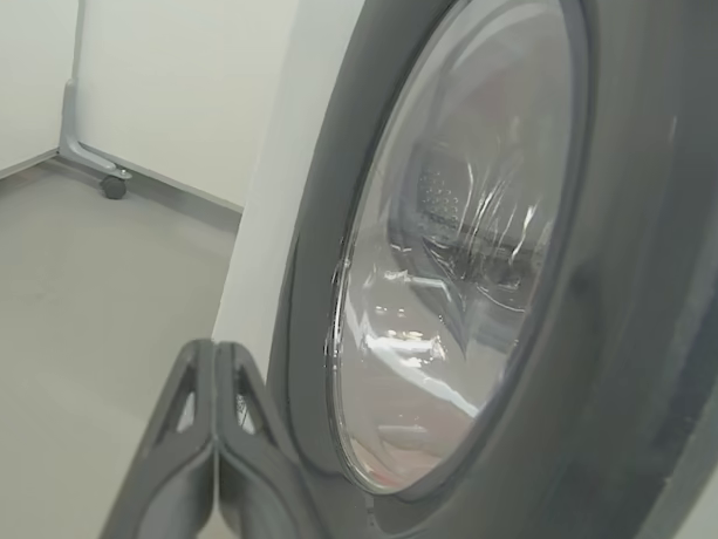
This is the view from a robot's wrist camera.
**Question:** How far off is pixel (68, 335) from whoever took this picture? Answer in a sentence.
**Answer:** Measured from the camera, pixel (68, 335) is 0.743 m away.

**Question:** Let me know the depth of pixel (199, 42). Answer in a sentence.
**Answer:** Relative to the camera, pixel (199, 42) sits at a depth of 1.132 m.

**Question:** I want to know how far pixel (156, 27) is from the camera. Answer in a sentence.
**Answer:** In camera coordinates, pixel (156, 27) has a depth of 1.138 m.

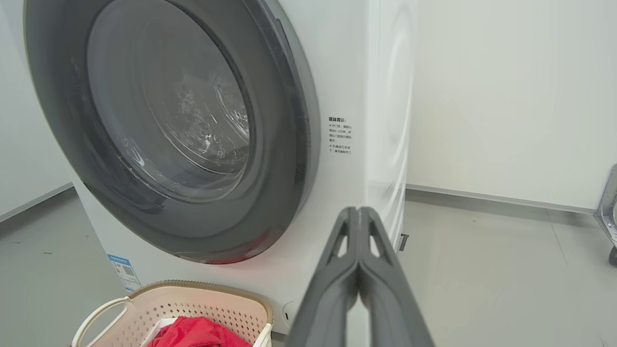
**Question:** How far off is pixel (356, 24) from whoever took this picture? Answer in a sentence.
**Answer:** Measured from the camera, pixel (356, 24) is 0.342 m away.

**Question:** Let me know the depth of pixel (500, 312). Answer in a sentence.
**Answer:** Relative to the camera, pixel (500, 312) sits at a depth of 0.574 m.

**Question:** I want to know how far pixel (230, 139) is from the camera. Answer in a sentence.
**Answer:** In camera coordinates, pixel (230, 139) has a depth of 0.492 m.

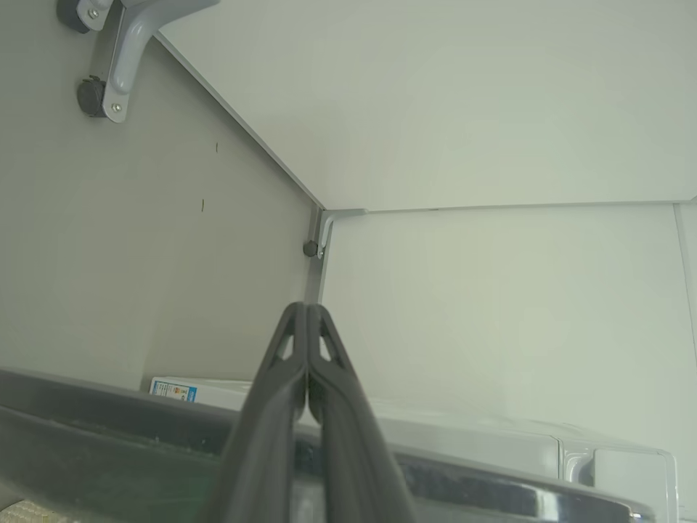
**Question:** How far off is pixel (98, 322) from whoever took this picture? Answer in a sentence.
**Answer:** Measured from the camera, pixel (98, 322) is 0.505 m away.

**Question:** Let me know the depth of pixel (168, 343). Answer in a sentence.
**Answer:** Relative to the camera, pixel (168, 343) sits at a depth of 0.614 m.

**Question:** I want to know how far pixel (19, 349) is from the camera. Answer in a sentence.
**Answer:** In camera coordinates, pixel (19, 349) has a depth of 0.406 m.

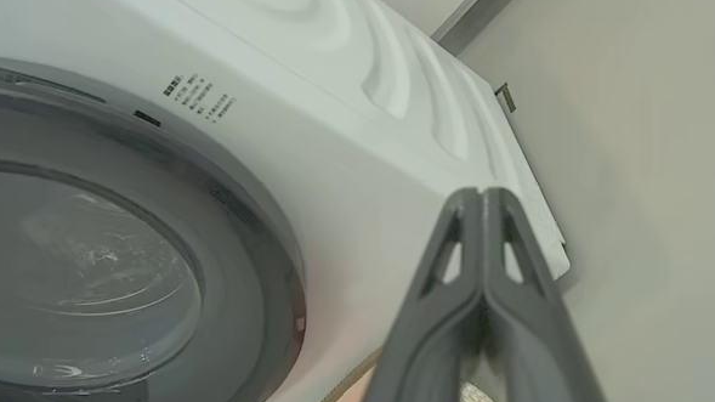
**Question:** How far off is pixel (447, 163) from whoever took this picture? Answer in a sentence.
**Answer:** Measured from the camera, pixel (447, 163) is 0.601 m away.

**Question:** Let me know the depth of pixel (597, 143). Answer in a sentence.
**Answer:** Relative to the camera, pixel (597, 143) sits at a depth of 0.687 m.

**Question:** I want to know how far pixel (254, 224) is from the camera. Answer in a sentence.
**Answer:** In camera coordinates, pixel (254, 224) has a depth of 0.496 m.

